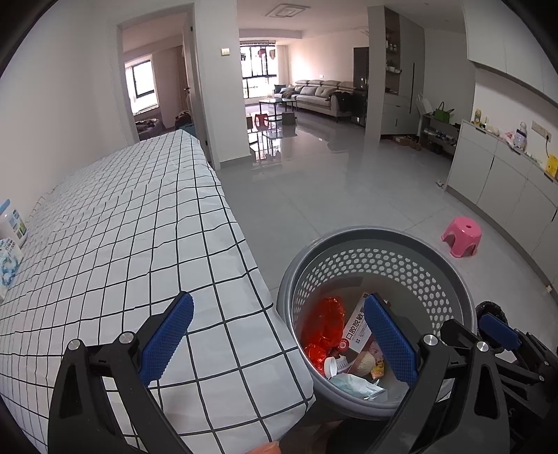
(1) Distance of pixel [322, 93] from the lens? (Unit: m) Roughly is fine.
Solution: 4.2
(2) distance from camera to pixel [256, 104]? (Unit: m) Roughly is fine.
Solution: 5.0
(3) how far behind pixel [197, 357], depth-wise, is pixel [413, 86]? (Unit: m) Roughly is fine.
Solution: 2.3
(4) Could you work out the distance between pixel [227, 158] and pixel [256, 104]? (Unit: m) Roughly is fine.
Solution: 3.8
(5) What's the z-distance of pixel [326, 60] from the camera? (Unit: m) Roughly is fine.
Solution: 3.9
(6) What's the camera's distance to pixel [227, 158]? (Unit: m) Roughly is fine.
Solution: 2.3
